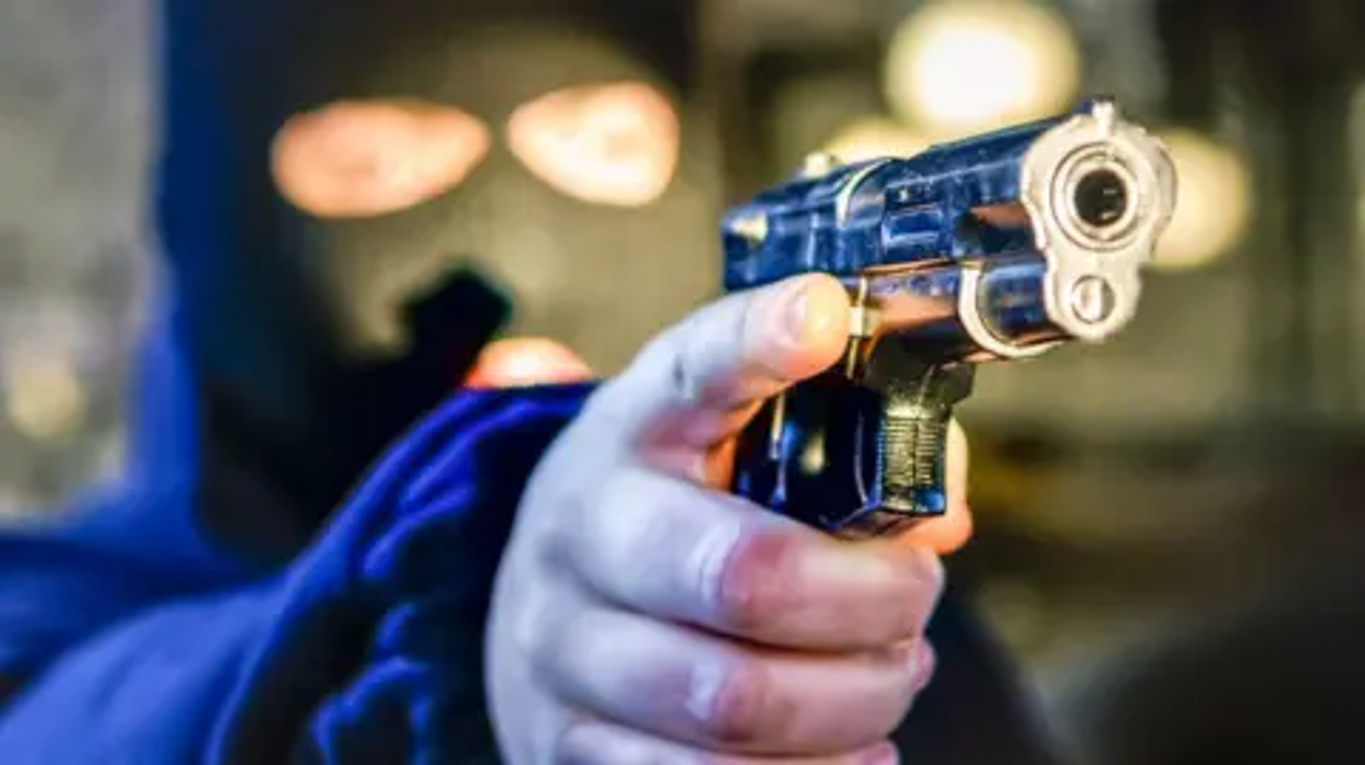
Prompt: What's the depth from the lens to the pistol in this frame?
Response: The pistol sits about 57 centimetres away.

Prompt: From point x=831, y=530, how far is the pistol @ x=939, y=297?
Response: It's about 9 centimetres.

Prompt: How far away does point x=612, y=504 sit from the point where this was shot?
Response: It's 68 centimetres away.

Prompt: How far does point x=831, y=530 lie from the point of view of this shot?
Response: 64 centimetres, roughly.

